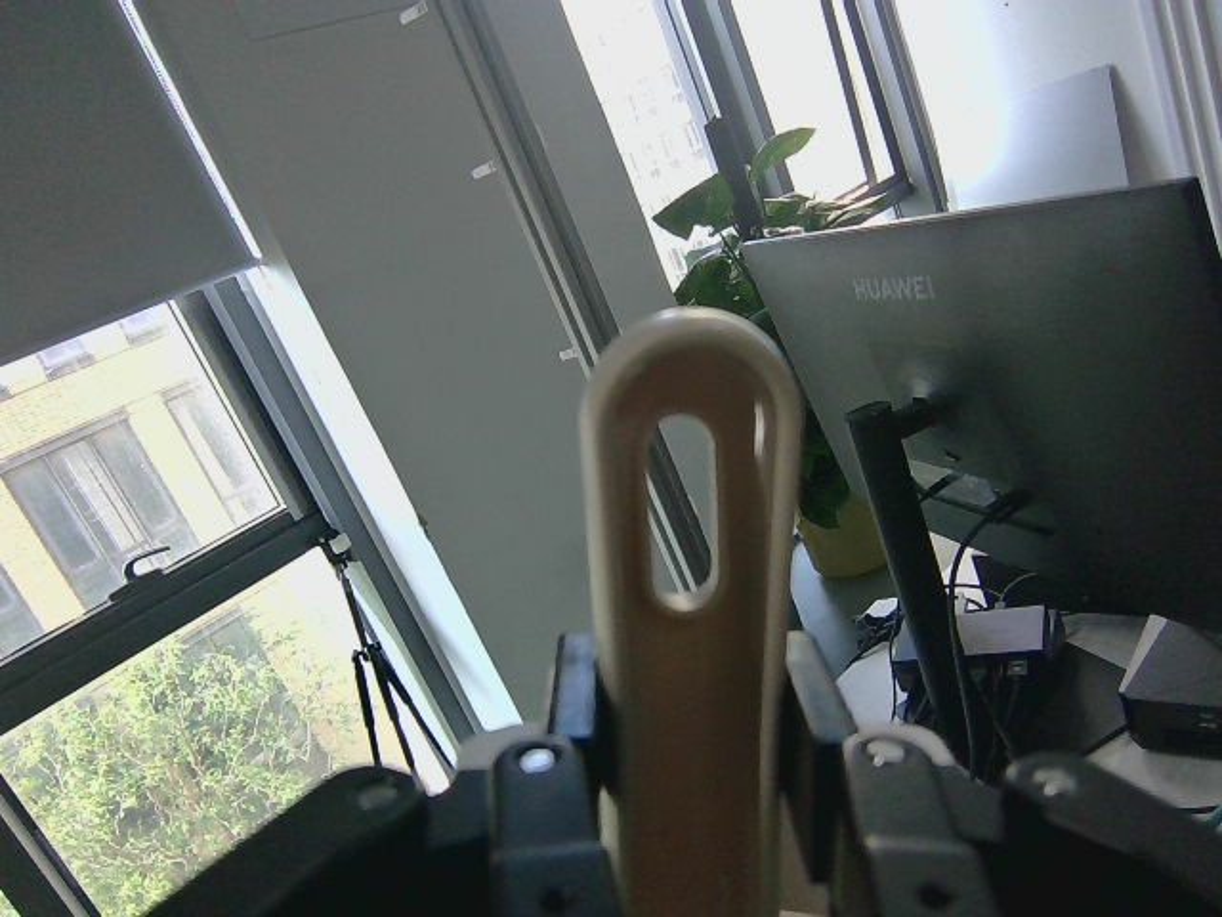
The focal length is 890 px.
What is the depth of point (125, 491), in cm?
180.5
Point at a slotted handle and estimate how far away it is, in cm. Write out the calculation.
Position in the image: (690, 660)
Edge pixels: (594, 612), (787, 612)
Size in pixels = 787 - 594 = 193 px
True size ≈ 2.9 cm
Distance from the camera = focal length × true size / size in pixels = 890 × 2.9 / 193 = 13.4 cm
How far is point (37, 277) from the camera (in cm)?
146.1
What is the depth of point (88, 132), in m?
1.494
